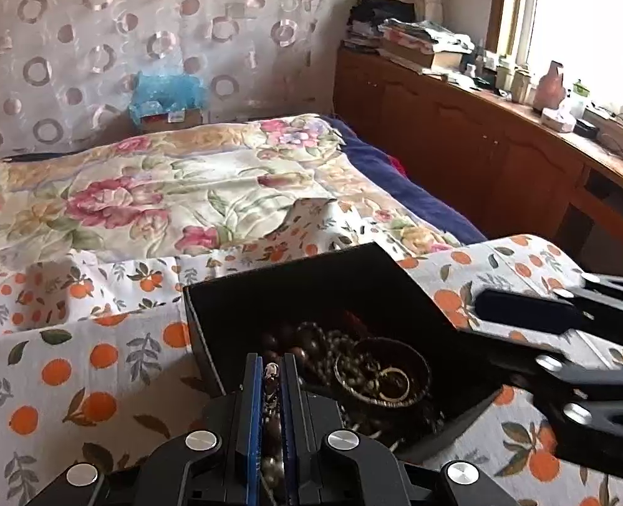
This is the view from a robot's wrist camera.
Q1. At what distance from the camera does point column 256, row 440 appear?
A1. Close to 7.7 centimetres.

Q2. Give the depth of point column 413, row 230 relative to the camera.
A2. Estimated at 90.4 centimetres.

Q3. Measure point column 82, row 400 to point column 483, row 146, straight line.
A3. It's about 153.5 centimetres.

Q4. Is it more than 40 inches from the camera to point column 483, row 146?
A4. Yes.

